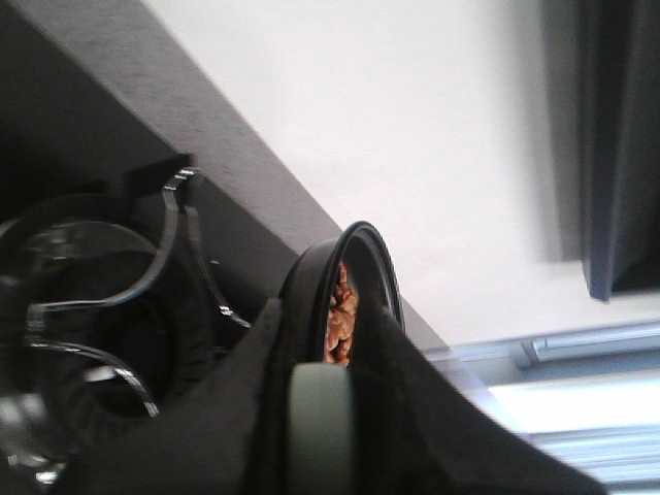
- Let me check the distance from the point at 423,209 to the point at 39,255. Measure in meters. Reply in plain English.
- The segment joining the point at 423,209 and the point at 39,255 has a length of 0.486 meters.
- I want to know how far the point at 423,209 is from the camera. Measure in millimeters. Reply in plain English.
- Looking through the camera, the point at 423,209 is about 659 millimeters away.
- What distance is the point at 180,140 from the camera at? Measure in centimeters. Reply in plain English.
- From the viewpoint of this photo, the point at 180,140 is 40.0 centimeters away.
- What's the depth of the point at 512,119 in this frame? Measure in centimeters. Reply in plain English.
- The point at 512,119 appears at a camera distance of 49.8 centimeters.
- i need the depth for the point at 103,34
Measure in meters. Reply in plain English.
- From the viewpoint of this photo, the point at 103,34 is 0.343 meters away.
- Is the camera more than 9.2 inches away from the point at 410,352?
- no
